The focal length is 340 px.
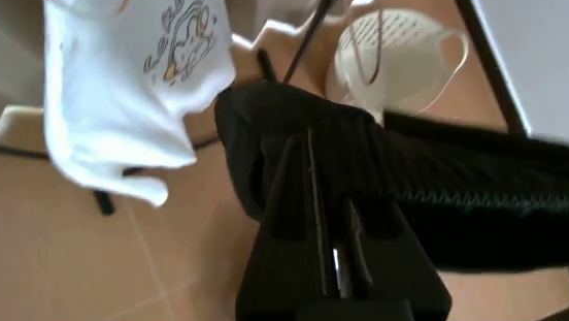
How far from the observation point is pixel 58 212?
124.4 centimetres

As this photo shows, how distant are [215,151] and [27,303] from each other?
0.834m

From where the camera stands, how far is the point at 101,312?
123.5cm

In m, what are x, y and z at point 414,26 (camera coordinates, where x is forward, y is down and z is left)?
(1.209, -0.495, -0.483)

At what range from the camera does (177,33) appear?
0.549m

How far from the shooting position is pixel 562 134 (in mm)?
1357

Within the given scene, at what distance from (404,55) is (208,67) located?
890mm

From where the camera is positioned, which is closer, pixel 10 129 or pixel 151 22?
pixel 151 22

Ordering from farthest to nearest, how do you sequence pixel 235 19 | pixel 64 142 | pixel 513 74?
1. pixel 513 74
2. pixel 235 19
3. pixel 64 142

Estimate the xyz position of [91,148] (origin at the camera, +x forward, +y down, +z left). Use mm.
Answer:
(357, -13, 201)

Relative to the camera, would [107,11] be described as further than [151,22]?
No

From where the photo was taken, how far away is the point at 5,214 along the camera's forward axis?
1216mm

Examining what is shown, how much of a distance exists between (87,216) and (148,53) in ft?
3.296

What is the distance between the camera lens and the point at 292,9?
1288 millimetres

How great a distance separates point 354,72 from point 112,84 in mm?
1207

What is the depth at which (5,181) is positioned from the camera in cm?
122.1

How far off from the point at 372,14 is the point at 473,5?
2.258 ft

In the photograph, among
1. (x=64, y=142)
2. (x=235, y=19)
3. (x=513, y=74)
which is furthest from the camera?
(x=513, y=74)

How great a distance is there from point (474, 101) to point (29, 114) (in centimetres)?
184.8

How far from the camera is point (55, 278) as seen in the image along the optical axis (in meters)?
1.225

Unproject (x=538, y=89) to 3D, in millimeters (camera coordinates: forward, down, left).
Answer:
(1369, -302, -1082)

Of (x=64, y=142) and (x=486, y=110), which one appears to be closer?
(x=64, y=142)

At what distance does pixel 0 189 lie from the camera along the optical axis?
121.7 centimetres
